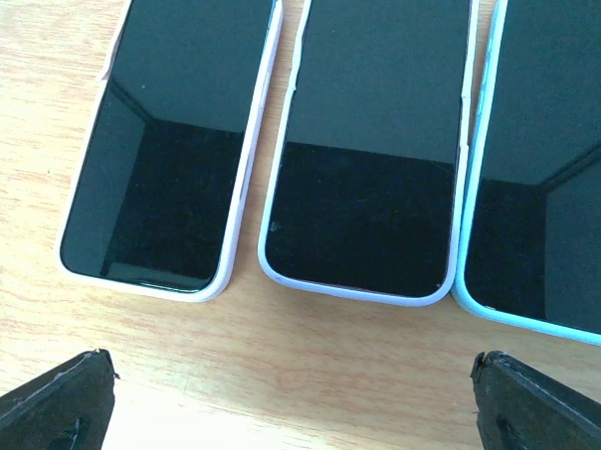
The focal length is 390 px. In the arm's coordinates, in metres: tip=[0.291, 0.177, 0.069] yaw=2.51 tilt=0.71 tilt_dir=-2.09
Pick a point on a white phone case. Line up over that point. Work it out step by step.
White phone case: pixel (225, 267)
Where the gripper would land: (307, 360)
Offset right in the image: about -0.031 m
Offset up in the image: about 0.036 m
Image right, in the arm's axes = (cos(yaw), sin(yaw)) = (cos(2.51), sin(2.51)) = (-0.807, 0.590)
Image up, in the arm's axes = (-sin(yaw), cos(yaw)) = (-0.590, -0.807)
Move = offset right * image right + offset up * image up = -0.031 * (-0.807, 0.590) + 0.036 * (-0.590, -0.807) = (0.004, -0.047) m
Goal = tip + move = (0.291, 0.177) + (0.004, -0.047) = (0.295, 0.130) m
Length of the move = sqrt(0.004^2 + (-0.047)^2) = 0.047 m
Lined up before the move (within 0.02 m)? 0.047 >= 0.02, so no
